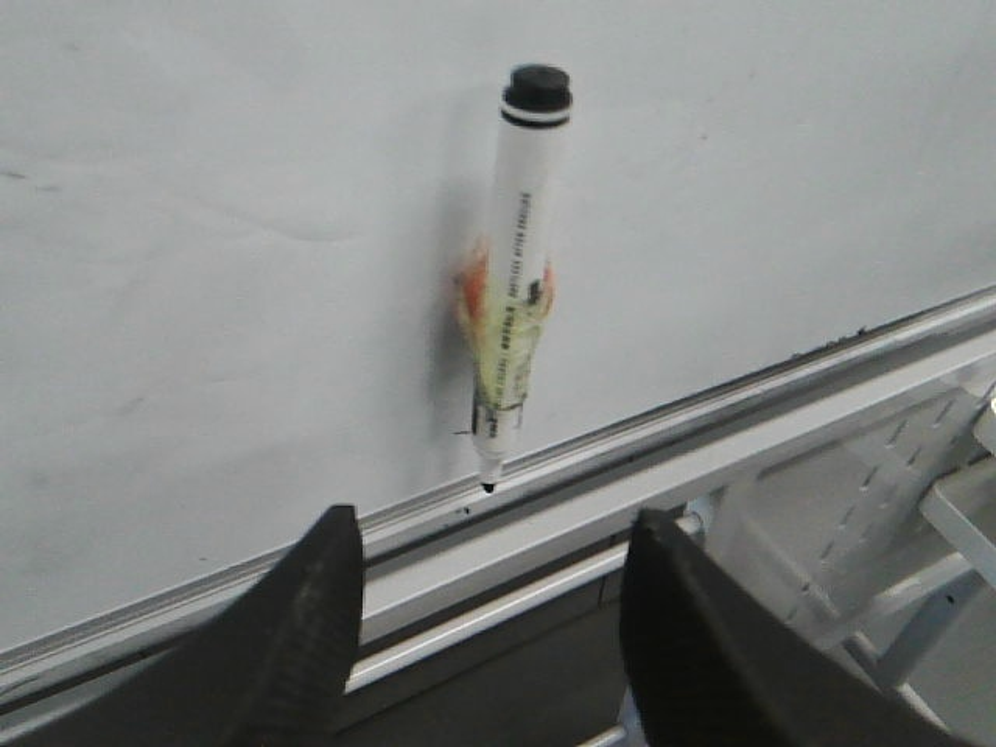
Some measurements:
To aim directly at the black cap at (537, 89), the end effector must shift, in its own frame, up.
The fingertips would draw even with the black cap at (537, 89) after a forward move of 7.1 centimetres.
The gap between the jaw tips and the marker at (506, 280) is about 8.6 centimetres.
